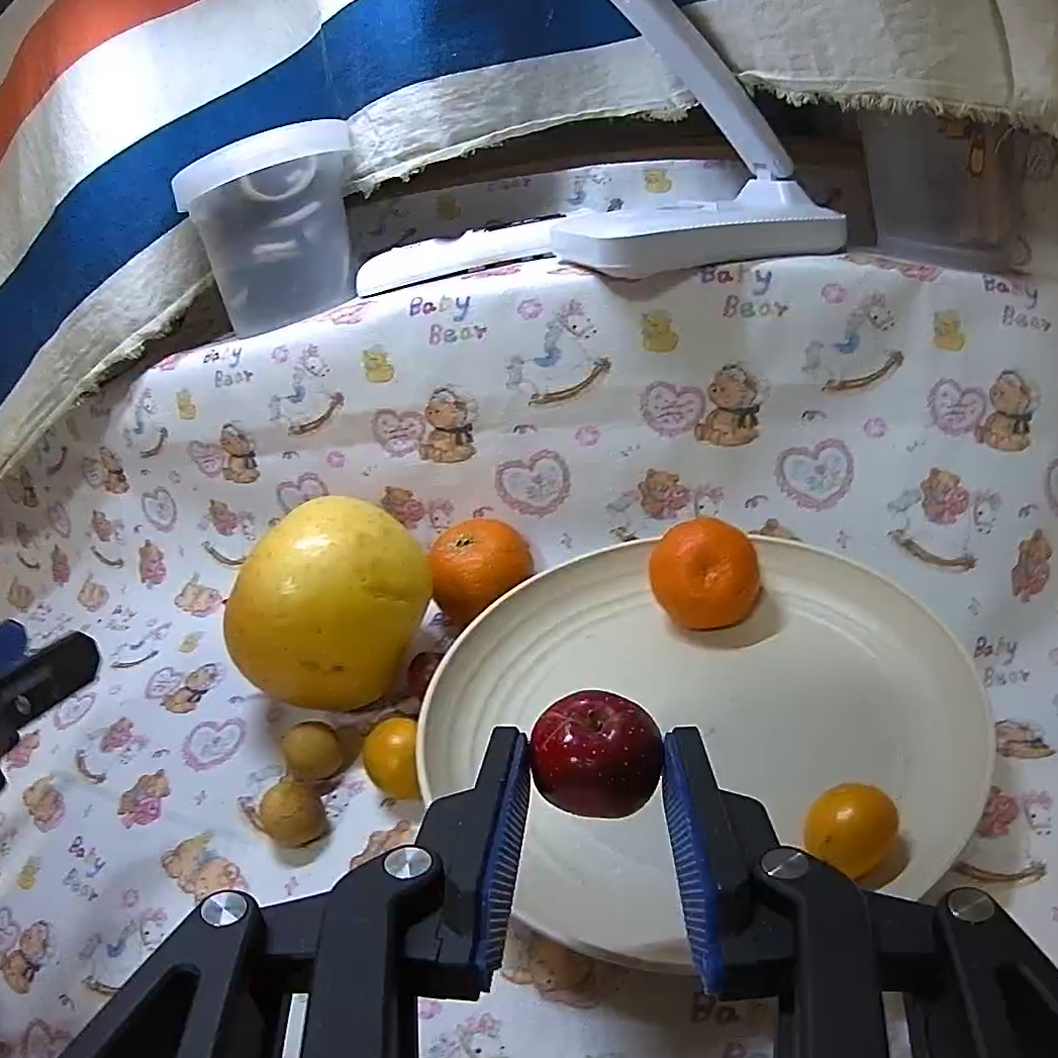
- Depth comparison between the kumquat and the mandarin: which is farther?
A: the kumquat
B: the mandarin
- B: the mandarin
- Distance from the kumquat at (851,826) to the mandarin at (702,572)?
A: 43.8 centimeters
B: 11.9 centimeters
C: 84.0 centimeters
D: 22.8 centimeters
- B: 11.9 centimeters
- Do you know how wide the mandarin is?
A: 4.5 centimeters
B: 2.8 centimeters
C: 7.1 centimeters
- A: 4.5 centimeters
